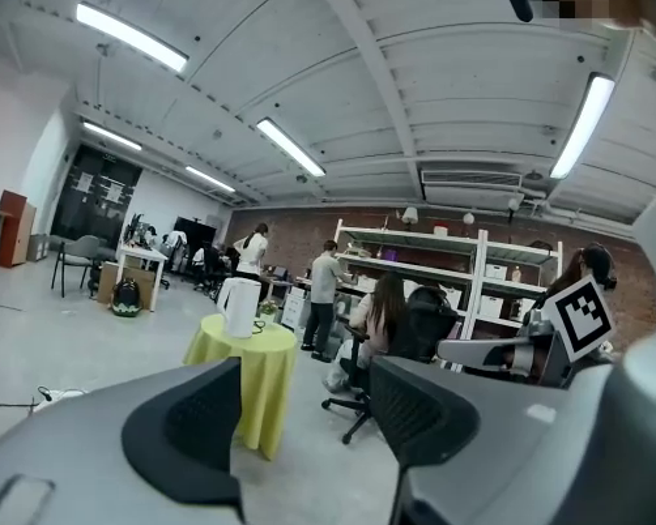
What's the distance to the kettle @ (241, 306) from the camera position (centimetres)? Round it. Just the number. 76
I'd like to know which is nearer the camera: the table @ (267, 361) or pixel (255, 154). table @ (267, 361)
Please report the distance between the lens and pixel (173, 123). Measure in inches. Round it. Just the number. 89
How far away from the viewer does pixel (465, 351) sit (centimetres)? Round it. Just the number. 18
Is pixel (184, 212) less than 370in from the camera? Yes
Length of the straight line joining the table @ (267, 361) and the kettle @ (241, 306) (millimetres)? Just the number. 251
